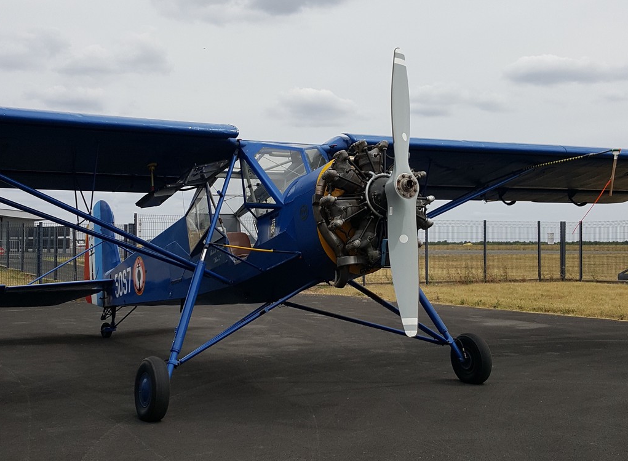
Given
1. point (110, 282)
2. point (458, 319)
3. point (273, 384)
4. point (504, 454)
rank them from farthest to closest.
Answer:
1. point (458, 319)
2. point (110, 282)
3. point (273, 384)
4. point (504, 454)

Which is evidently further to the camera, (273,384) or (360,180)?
(273,384)

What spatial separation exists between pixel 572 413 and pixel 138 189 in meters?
6.75

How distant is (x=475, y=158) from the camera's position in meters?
8.77

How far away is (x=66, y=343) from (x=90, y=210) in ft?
12.5

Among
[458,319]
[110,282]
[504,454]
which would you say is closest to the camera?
[504,454]

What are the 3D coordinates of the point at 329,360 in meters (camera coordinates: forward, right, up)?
(8.31, 0.21, -1.73)

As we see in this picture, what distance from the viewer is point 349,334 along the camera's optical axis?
35.9 ft

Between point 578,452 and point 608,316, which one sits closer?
point 578,452

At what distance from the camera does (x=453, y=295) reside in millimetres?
18055

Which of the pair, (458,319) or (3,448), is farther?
(458,319)

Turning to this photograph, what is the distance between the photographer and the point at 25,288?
930 cm

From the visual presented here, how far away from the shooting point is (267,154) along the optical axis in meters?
6.95

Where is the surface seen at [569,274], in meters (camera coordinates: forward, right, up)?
(24.90, 10.18, -1.74)

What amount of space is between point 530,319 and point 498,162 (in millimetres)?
4963

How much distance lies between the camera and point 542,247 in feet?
78.8

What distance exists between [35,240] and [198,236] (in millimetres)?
19097

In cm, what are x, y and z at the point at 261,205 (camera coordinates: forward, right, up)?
(638, -54, 26)

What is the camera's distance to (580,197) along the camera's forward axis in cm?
1194

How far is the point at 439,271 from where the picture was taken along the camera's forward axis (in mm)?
26050

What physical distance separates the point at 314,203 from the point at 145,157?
3310 millimetres

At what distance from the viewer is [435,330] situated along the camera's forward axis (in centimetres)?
1076

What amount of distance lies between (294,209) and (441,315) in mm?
8346
